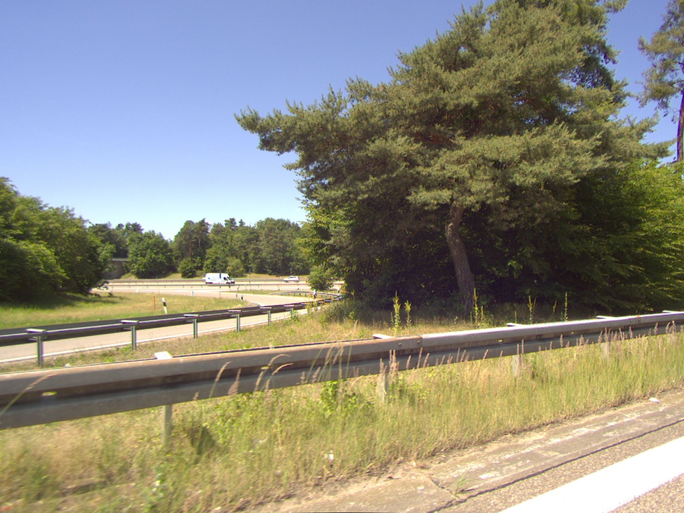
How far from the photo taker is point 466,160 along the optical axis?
9.70 m

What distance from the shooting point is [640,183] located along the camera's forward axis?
14.5 meters

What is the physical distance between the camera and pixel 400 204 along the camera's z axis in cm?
1344

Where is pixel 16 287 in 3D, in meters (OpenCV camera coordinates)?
(-25.63, 2.36, 33.51)

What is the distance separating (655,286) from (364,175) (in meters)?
10.5

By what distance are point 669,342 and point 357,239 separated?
1035 cm

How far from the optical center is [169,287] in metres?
78.3

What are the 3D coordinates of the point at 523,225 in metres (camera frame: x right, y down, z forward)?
(5.54, -0.89, 12.74)

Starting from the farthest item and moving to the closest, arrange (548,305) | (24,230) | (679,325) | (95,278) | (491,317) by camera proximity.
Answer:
1. (95,278)
2. (24,230)
3. (548,305)
4. (491,317)
5. (679,325)

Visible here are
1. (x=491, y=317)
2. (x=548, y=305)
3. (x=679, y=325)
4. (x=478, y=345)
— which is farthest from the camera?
(x=548, y=305)

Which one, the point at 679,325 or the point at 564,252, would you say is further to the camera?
the point at 564,252

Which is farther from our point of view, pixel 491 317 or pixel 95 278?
pixel 95 278

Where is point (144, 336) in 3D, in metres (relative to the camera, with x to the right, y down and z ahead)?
(-5.67, 2.22, 12.21)

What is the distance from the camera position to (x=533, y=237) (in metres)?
13.2

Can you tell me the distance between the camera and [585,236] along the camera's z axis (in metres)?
13.3

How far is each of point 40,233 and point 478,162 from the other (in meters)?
42.4

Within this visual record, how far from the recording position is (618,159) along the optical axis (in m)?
12.1

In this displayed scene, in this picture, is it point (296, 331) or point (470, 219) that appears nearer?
point (296, 331)

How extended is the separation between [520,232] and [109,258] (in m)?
51.1

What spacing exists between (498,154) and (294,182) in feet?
22.0

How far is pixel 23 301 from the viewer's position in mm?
32464

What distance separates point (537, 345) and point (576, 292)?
1020cm

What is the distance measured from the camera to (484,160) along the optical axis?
9492 mm
